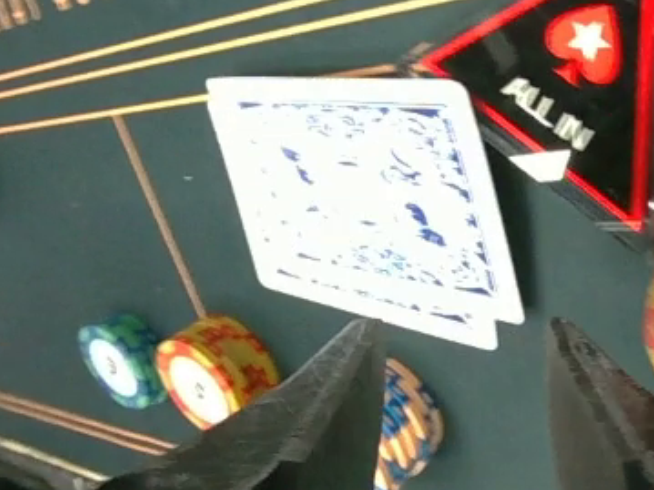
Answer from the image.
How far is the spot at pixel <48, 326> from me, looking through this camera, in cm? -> About 40.0 centimetres
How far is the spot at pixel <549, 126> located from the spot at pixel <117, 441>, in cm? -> About 31.9 centimetres
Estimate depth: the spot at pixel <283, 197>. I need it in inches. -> About 9.2 inches
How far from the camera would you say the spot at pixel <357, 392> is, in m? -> About 0.116 metres
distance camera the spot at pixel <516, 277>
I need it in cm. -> About 18.9 centimetres
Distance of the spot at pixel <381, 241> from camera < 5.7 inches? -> No
